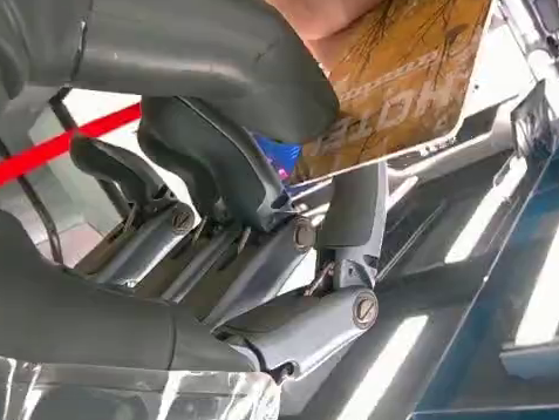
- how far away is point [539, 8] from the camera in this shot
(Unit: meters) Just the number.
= 1.640
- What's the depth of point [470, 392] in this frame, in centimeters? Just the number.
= 241.5
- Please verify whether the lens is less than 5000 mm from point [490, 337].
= yes
